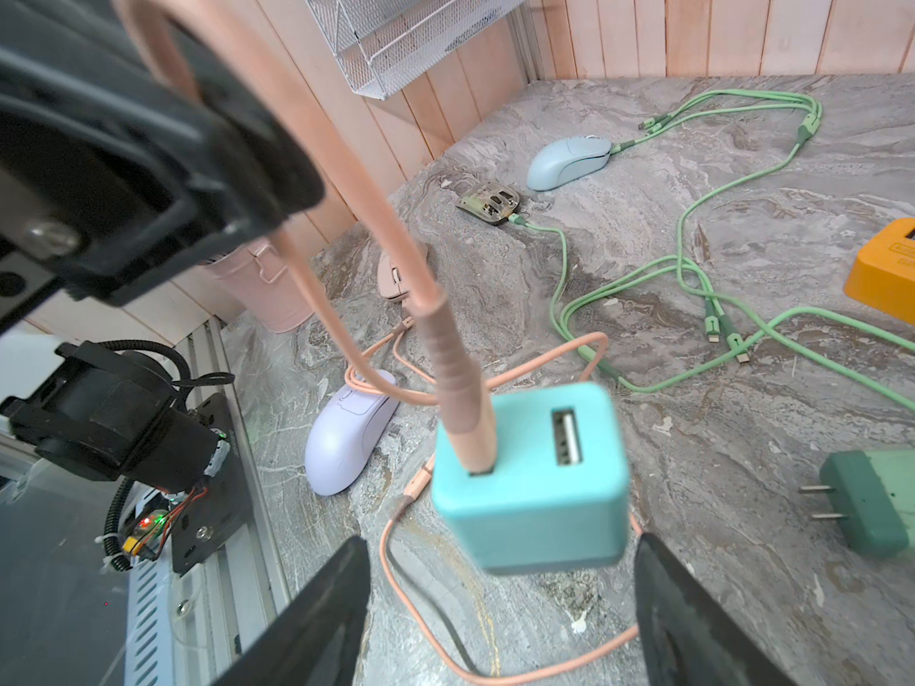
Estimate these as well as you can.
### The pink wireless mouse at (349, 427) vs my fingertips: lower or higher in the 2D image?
The pink wireless mouse at (349, 427) is higher in the 2D image.

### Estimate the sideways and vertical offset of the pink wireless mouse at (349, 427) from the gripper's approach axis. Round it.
Aligning the claw with the pink wireless mouse at (349, 427) in the gripper frame takes 13 centimetres left and 12 centimetres down.

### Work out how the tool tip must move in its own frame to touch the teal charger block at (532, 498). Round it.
Estimate: 1 centimetre right, 3 centimetres up and 1 centimetre back.

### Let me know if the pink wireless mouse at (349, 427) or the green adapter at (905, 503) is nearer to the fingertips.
Closer one's the green adapter.

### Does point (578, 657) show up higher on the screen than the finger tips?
No.

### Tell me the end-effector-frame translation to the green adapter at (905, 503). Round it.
The fingertips will meet the green adapter at (905, 503) after a gripper-frame move of 18 centimetres right, 5 centimetres down and 6 centimetres forward.

